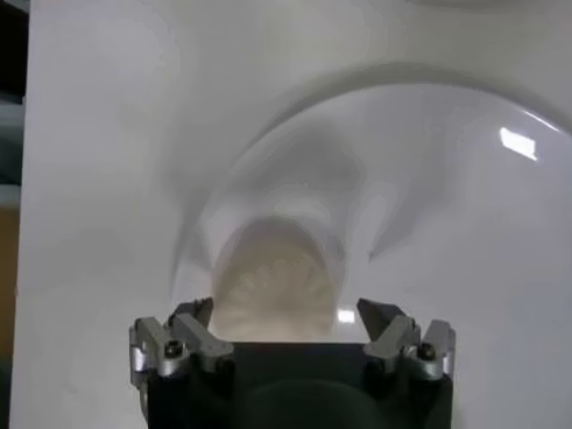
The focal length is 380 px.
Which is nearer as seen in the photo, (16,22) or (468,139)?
(468,139)

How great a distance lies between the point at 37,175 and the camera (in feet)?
0.87

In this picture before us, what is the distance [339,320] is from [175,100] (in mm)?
192

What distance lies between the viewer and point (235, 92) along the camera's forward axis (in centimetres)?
26.9

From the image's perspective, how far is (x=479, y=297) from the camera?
267 mm

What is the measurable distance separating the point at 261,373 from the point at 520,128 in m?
0.22

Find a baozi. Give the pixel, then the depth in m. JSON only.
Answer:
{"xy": [270, 288], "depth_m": 0.231}

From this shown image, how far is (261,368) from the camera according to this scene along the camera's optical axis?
150mm

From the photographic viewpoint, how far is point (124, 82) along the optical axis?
0.877ft

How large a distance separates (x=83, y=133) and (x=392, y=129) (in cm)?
21.5

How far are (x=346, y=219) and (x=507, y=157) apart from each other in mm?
110

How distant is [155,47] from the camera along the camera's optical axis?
10.55 inches

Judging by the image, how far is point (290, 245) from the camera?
25.3cm

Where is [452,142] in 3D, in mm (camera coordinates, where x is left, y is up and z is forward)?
(-109, 47, 255)

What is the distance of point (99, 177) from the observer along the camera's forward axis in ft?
0.87

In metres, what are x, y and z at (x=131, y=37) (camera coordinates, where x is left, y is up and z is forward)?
(0.111, 0.126, 0.268)

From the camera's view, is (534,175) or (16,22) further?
(16,22)

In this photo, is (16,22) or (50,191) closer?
(50,191)
